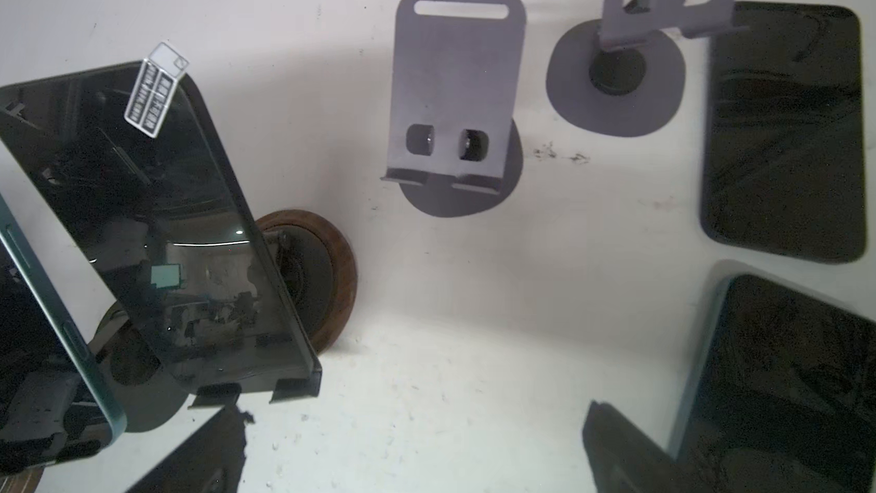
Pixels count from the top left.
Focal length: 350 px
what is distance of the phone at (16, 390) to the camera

about 15.1 cm

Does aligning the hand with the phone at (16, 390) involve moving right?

no

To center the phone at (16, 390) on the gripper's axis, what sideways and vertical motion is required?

left 17.2 cm / down 4.1 cm

